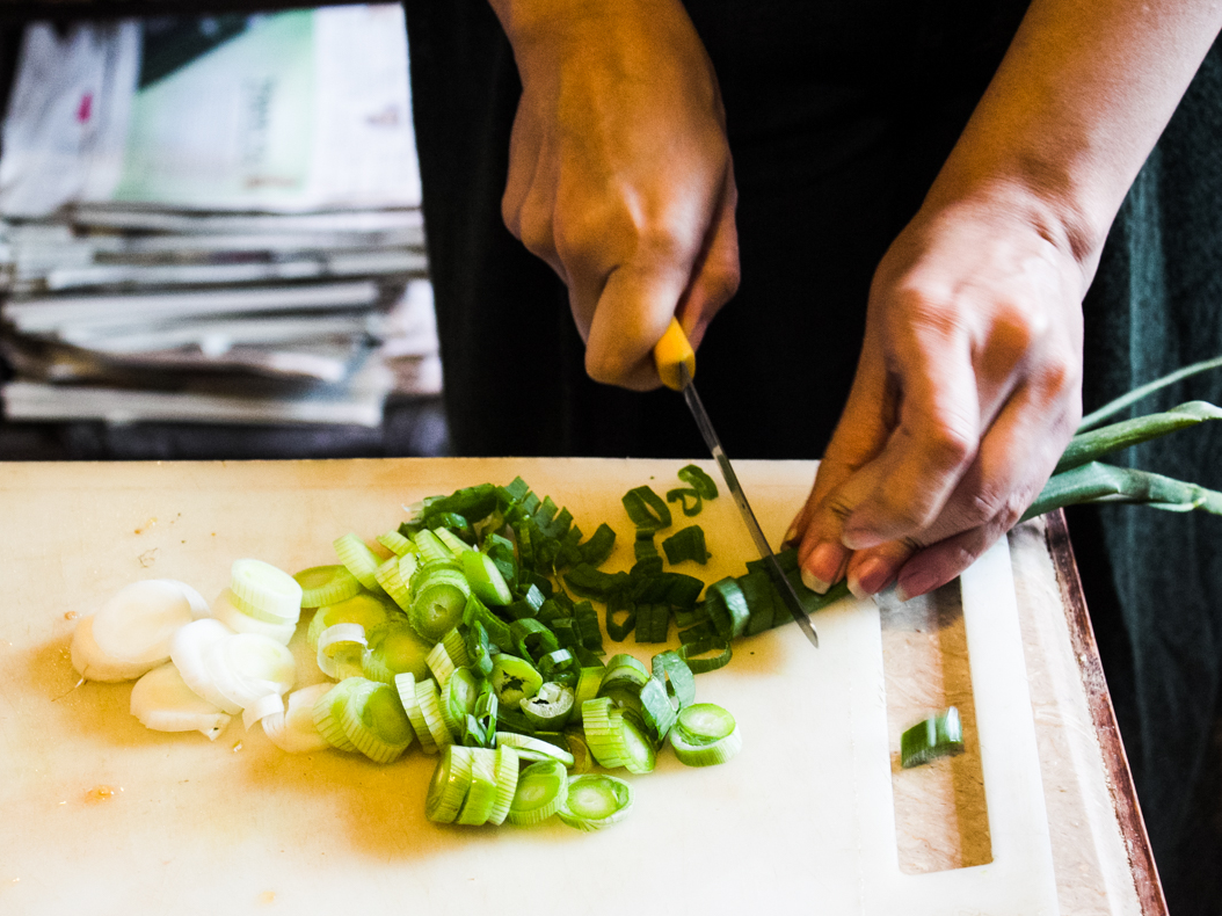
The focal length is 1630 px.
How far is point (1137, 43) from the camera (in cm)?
53.6
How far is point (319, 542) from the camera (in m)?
0.619
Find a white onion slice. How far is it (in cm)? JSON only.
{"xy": [142, 620], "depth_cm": 56.5}
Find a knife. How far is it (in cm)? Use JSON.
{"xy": [679, 380], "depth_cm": 56.6}
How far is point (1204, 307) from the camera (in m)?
0.670
